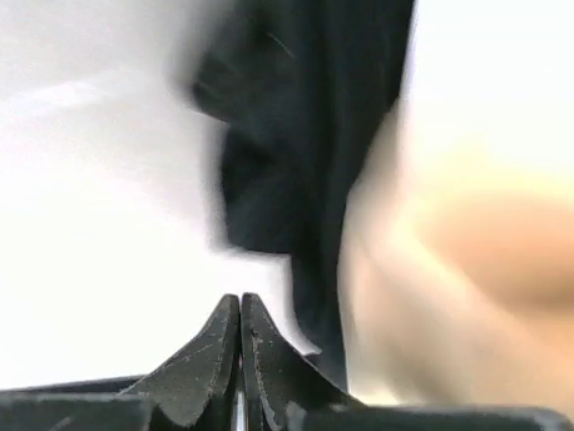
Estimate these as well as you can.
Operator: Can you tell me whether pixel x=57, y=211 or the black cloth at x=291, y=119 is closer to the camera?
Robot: The black cloth at x=291, y=119
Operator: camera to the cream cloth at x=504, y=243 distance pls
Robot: 13.9 centimeters
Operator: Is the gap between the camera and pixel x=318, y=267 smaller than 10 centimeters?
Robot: No
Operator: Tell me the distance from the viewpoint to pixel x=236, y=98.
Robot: 12.7 centimeters
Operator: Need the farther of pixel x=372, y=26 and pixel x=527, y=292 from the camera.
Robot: Pixel x=527, y=292
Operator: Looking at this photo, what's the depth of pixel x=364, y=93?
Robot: 12.4 centimeters
